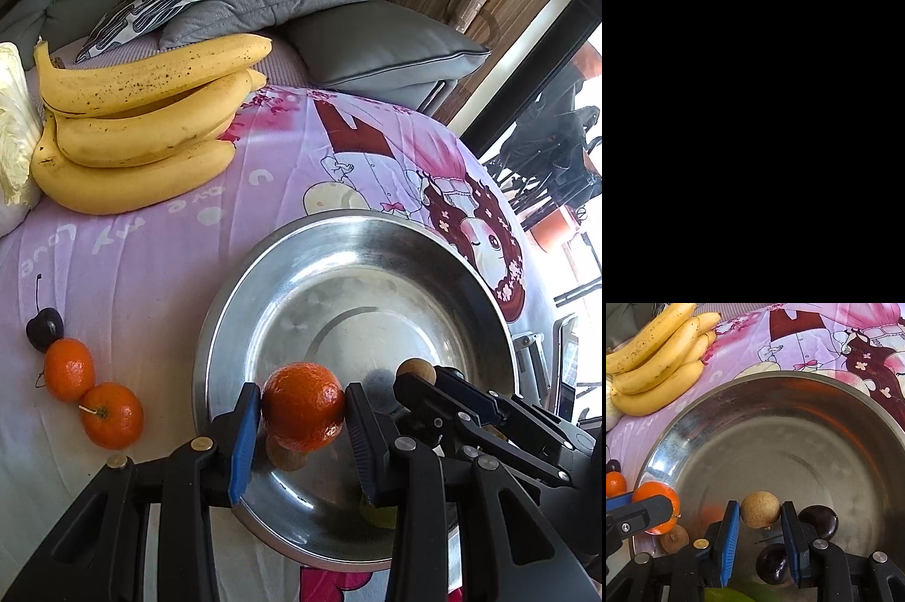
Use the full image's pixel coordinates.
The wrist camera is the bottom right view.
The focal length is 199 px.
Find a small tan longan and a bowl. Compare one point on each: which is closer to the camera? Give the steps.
Small tan longan: at (760, 509), depth ~ 11.4 cm
Bowl: at (819, 382), depth ~ 14.1 cm
Depths: 11.4 < 14.1
Closer to the camera: small tan longan
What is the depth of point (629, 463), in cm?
23.1
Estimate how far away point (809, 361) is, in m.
0.192
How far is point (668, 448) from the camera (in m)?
0.179
